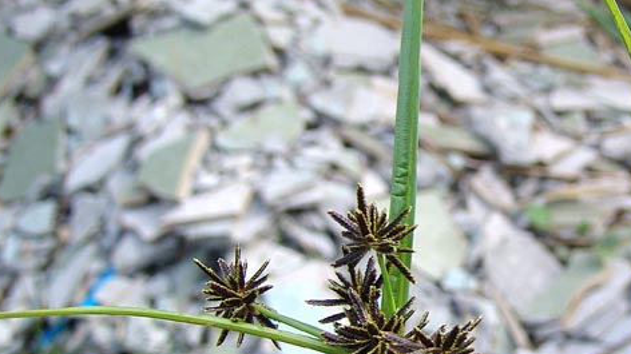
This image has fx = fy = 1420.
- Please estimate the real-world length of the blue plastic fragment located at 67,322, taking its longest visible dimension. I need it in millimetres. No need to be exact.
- 85 mm.
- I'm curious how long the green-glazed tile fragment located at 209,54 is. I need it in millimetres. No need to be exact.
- 114 mm.
